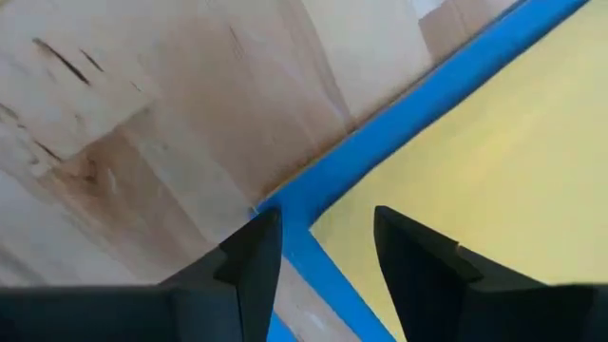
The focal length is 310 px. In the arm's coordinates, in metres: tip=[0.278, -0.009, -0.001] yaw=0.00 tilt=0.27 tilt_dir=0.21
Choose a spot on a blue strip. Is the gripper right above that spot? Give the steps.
Blue strip: pixel (399, 105)
Spot straight below the gripper: (322, 211)
Offset right in the picture ≈ 0.030 m
Offset up in the picture ≈ 0.040 m
Picture right, in the arm's axes = (cos(yaw), sin(yaw)) = (cos(0.00), sin(0.00)) = (1.000, 0.000)
Picture up, in the arm's axes = (-sin(yaw), cos(yaw)) = (0.000, 1.000)
Move = offset right × picture right + offset up × picture up = 0.030 × (1.000, 0.000) + 0.040 × (0.000, 1.000) = (0.030, 0.040) m
Target = tip + move = (0.278, -0.009) + (0.030, 0.040) = (0.308, 0.031) m
Length of the move = √(0.030² + 0.040²) = 0.050 m
Lined up (within 0.02 m)? 0.050 ≥ 0.02, so no
